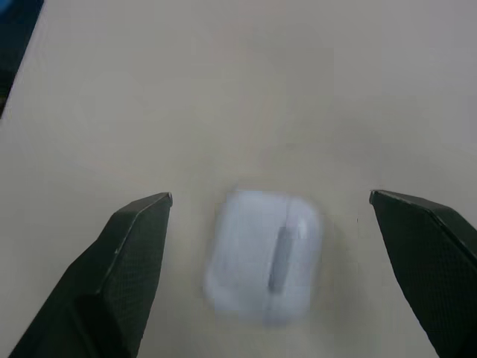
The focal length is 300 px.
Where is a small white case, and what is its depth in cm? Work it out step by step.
Location: (262, 256)
Edge pixels: (250, 319), (277, 192)
Size in the image = sqrt((277 - 250)^2 + (319 - 192)^2) = 130 px
Physical size ≈ 4.5 cm
Distance from the camera = focal length * physical size / size in the image = 300 * 4.5 / 130 = 10.4 cm
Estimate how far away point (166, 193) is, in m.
0.096
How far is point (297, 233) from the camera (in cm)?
10.5
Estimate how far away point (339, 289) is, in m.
0.097
